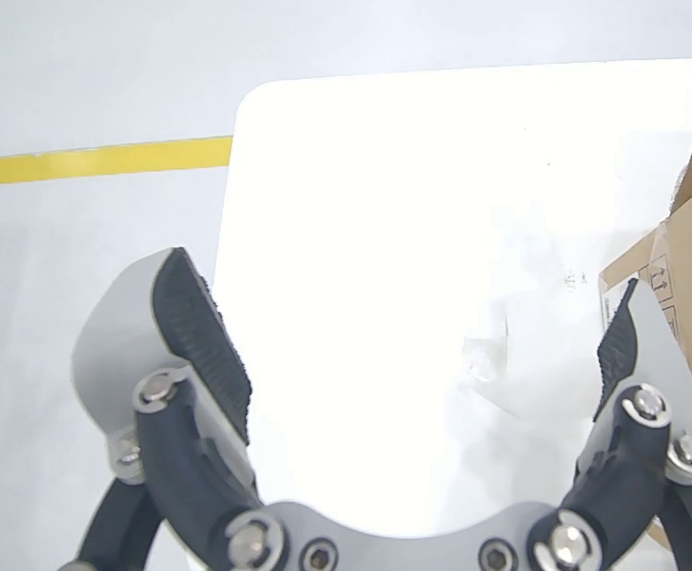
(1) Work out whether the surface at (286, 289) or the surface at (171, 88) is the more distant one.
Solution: the surface at (171, 88)
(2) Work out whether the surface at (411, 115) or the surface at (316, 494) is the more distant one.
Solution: the surface at (411, 115)
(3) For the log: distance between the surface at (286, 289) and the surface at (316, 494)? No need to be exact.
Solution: 21 cm
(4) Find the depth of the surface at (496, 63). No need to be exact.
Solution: 115 cm
